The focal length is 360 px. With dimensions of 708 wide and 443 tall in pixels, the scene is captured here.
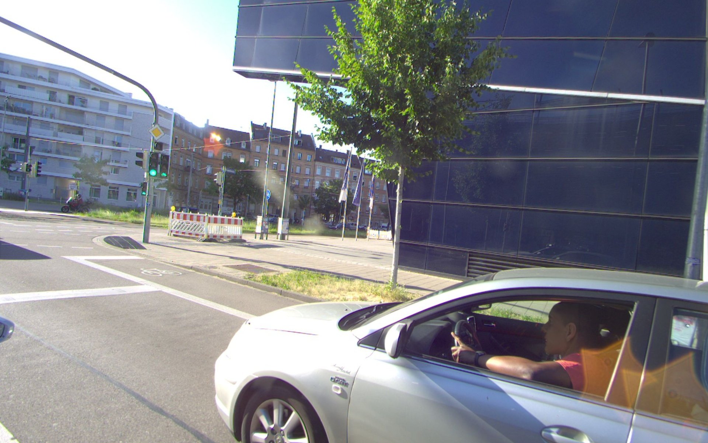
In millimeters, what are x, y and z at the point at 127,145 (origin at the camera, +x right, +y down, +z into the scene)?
(-40644, -14680, 64816)

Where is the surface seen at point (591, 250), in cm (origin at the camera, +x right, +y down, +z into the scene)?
(614, 47, 949)

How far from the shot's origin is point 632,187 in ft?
29.7

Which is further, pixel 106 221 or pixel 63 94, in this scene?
pixel 63 94

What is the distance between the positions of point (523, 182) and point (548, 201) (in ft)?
2.73

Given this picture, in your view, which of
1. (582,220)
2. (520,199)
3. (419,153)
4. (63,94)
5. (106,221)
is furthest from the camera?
(63,94)

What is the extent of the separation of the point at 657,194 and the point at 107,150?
249 ft

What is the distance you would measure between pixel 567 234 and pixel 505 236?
1.56 metres

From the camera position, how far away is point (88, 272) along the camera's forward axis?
7.30m

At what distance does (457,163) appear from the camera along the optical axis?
11432 mm

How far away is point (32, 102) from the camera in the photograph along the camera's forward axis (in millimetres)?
59228

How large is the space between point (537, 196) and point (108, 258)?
37.7 ft

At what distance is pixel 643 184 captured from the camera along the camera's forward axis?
9013 mm

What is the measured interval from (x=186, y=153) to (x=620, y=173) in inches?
3176

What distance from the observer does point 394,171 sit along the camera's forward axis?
770 cm

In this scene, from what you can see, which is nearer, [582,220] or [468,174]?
[582,220]

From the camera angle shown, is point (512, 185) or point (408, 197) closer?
point (512, 185)

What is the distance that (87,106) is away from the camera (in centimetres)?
6214

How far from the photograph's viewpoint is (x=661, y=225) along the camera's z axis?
8765 mm

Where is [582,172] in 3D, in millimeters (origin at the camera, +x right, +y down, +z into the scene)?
(6018, -1506, 9673)

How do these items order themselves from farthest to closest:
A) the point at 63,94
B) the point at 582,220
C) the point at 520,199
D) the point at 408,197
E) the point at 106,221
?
the point at 63,94 → the point at 106,221 → the point at 408,197 → the point at 520,199 → the point at 582,220

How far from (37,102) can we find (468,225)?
75.9m

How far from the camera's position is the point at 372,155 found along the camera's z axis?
8204 millimetres
